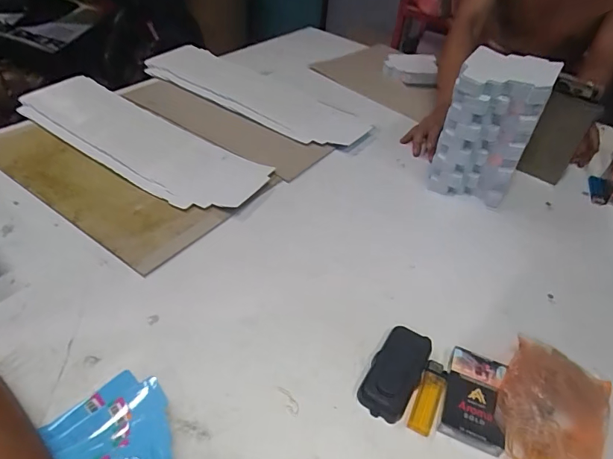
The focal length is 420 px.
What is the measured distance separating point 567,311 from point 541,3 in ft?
2.118

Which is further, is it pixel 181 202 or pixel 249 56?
pixel 249 56

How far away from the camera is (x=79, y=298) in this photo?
0.501 metres

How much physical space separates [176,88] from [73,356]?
2.099 ft

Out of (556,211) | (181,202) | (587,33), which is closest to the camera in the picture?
(181,202)

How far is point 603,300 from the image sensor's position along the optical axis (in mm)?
566

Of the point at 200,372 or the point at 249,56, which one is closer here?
the point at 200,372

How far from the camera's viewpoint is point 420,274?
0.581m

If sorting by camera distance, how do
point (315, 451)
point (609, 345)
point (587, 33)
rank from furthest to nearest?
1. point (587, 33)
2. point (609, 345)
3. point (315, 451)

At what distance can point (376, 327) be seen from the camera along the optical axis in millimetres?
505

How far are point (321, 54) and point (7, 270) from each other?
0.862m

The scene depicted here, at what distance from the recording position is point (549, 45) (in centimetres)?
98.0

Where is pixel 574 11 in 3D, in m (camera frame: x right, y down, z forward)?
(0.552, -0.449, 0.872)

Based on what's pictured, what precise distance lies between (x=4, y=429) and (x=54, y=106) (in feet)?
2.006

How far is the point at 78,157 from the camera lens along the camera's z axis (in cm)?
68.7

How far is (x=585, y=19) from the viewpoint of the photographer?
92.5 cm

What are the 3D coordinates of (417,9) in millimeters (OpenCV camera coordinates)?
(418, -826, 1588)

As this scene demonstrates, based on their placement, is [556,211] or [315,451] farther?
[556,211]

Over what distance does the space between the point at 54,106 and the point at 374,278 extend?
25.35 inches

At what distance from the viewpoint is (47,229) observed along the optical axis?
1.894 ft

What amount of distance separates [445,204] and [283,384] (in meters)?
0.411

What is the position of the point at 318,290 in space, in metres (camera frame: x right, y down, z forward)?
(0.016, 0.080, 0.558)

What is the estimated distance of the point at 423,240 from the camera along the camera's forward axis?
631 mm
